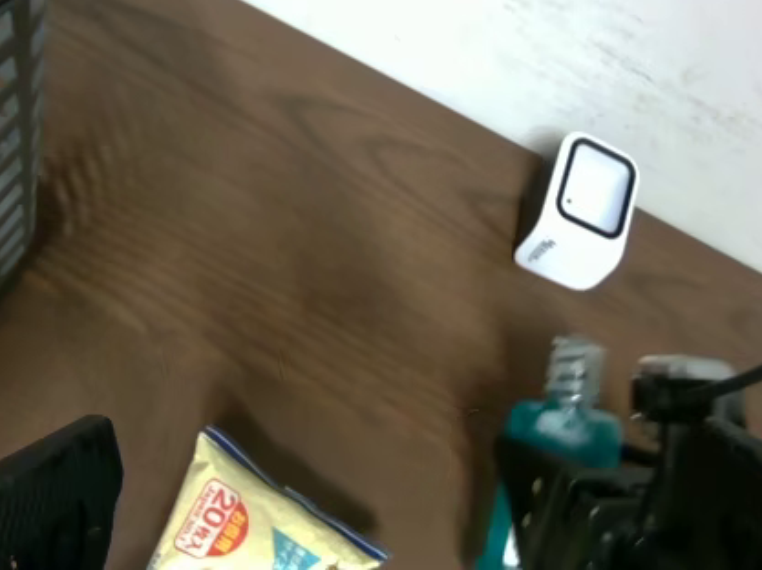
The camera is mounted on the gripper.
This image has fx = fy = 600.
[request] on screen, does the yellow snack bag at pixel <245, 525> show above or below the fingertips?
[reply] below
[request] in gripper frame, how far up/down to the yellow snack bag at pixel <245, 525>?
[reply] down: 8.2 inches
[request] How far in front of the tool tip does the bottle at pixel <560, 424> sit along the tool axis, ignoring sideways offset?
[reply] 7.7 inches
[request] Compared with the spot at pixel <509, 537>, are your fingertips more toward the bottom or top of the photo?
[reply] top
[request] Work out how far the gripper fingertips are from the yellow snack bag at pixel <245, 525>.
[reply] 10.7 inches
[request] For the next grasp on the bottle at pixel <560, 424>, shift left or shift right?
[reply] right
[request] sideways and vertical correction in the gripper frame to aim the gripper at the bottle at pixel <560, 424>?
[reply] right: 3.7 inches / down: 7.0 inches
